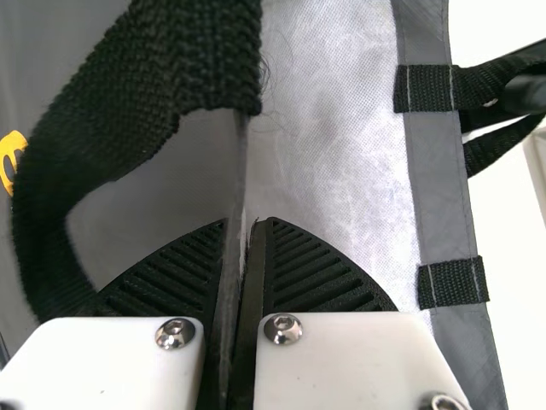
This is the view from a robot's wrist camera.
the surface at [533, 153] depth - 33.4 centimeters
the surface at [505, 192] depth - 36.6 centimeters
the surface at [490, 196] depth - 37.7 centimeters
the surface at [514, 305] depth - 41.2 centimeters
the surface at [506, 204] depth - 37.1 centimeters
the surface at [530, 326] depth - 41.0 centimeters
